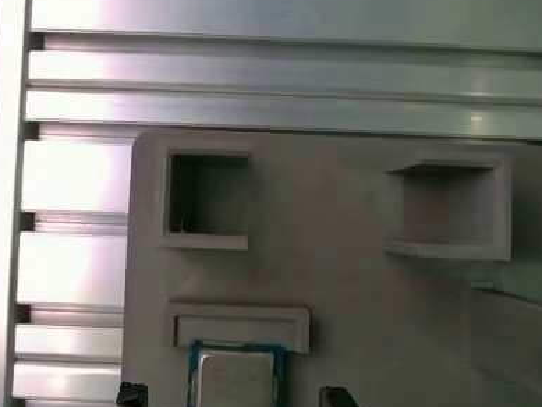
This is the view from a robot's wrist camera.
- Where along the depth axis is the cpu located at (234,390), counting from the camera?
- 21.8 centimetres
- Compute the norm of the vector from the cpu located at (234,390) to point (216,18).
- 15.8 centimetres
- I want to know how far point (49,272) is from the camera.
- 23.0 centimetres
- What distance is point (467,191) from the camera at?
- 22.5 centimetres
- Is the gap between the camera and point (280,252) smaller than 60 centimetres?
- yes
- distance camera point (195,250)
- 23.2 centimetres
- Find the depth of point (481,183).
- 21.6 centimetres
